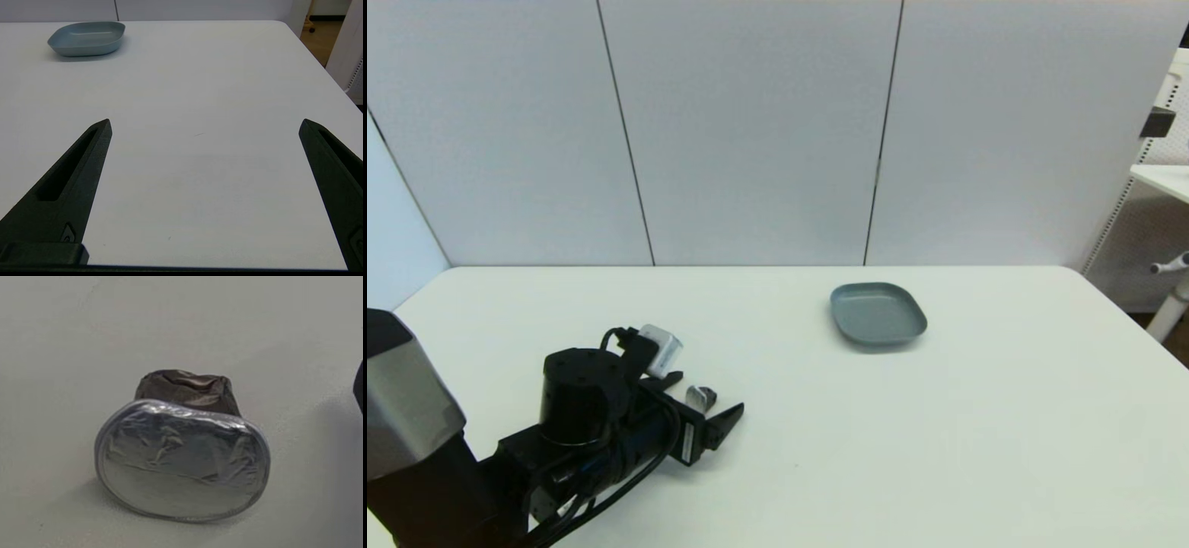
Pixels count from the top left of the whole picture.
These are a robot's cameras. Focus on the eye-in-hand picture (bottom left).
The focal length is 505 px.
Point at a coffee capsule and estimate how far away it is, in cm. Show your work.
Position in the image: (183, 458)
Endpoints: (98, 433), (269, 459)
Size in the image = sqrt((269 - 98)^2 + (459 - 433)^2) = 173 px
Physical size ≈ 3.4 cm
Depth = focal length * physical size / size in the image = 505 * 3.4 / 173 = 9.9 cm
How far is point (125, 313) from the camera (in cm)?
14.2
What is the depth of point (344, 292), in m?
0.152
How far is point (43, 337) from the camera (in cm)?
13.7
